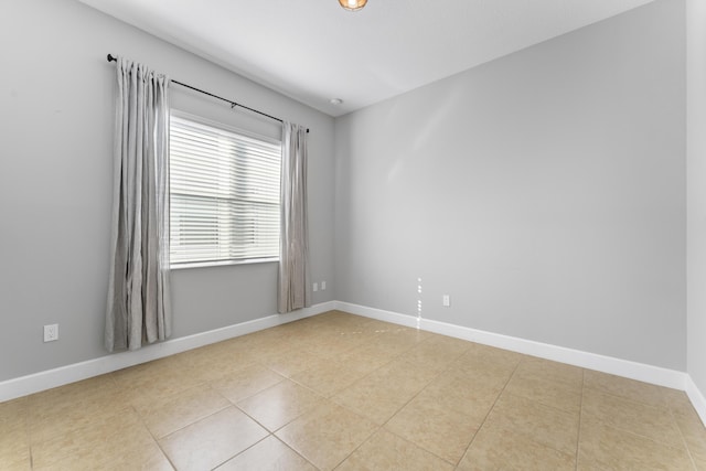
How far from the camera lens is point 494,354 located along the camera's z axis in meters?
2.73

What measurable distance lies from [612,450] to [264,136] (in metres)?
3.83

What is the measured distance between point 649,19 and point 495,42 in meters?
1.05

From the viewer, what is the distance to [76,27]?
7.42 ft

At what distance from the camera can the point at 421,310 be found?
3.47 m

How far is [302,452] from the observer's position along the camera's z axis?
58.7 inches

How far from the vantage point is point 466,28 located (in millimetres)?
2506

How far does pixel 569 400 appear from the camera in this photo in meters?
1.96

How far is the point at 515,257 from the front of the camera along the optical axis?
2.83 metres

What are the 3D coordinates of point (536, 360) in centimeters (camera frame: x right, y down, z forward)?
(161, 109, 260)

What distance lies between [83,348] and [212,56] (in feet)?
9.23

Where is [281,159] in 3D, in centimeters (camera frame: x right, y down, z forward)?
(-88, -94, 367)

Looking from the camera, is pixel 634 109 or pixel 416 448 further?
pixel 634 109

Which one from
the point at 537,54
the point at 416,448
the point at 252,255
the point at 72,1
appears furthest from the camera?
the point at 252,255

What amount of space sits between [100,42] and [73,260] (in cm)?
174

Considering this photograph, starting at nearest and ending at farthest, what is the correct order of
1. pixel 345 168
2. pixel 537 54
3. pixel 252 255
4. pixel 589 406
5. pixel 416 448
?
pixel 416 448
pixel 589 406
pixel 537 54
pixel 252 255
pixel 345 168

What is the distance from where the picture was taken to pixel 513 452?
4.89 ft

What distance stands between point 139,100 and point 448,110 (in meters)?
2.97

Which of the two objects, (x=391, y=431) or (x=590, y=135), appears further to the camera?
(x=590, y=135)

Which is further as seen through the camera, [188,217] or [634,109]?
[188,217]

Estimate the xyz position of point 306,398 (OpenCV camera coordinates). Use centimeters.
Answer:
(-32, 110, 199)

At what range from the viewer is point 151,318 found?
2.54 metres

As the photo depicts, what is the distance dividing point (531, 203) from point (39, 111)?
3.99 metres
